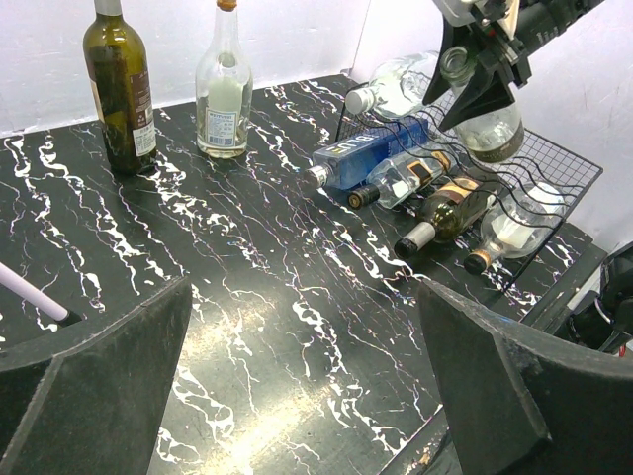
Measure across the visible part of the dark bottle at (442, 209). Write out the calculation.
Real size ~ 7.1 cm
Opposite edges: (431, 196), (461, 232)
Size in pixels = sqrt((461 - 431)**2 + (232 - 196)**2) = 47 px
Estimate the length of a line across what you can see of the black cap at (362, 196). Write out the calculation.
Real size ~ 5.0 cm
Opposite edges: (349, 203), (378, 189)
Size in pixels = sqrt((378 - 349)**2 + (203 - 189)**2) = 32 px
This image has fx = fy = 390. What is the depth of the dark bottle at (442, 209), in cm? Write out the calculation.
Distance from the camera = focal length * real size / size in pixels = 390 * 7.1 / 47 = 58.9 cm
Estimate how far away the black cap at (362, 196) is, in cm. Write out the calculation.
Distance from the camera = focal length * real size / size in pixels = 390 * 5.0 / 32 = 60.9 cm
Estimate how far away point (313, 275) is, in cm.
53.4
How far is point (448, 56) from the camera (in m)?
0.390
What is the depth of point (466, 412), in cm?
10.6
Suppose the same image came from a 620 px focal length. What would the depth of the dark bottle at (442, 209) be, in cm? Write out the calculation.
Distance from the camera = focal length * real size / size in pixels = 620 * 7.1 / 47 = 93.7 cm
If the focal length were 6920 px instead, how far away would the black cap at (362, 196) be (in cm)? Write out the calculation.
Distance from the camera = focal length * real size / size in pixels = 6920 * 5.0 / 32 = 1081.2 cm
